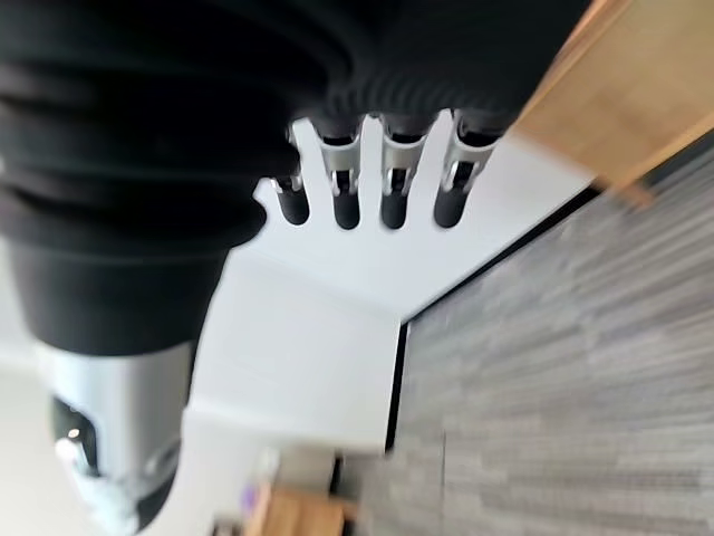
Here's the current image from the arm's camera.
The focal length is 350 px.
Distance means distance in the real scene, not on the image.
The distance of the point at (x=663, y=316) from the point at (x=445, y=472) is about 73.1 cm.
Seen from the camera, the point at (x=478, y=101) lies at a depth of 8.3 cm.
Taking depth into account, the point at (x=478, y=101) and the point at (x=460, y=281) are 135.8 cm apart.
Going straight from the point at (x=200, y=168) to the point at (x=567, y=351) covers 101.4 cm.
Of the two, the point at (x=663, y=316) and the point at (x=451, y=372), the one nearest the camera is the point at (x=663, y=316).
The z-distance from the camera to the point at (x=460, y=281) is 136.9 cm.
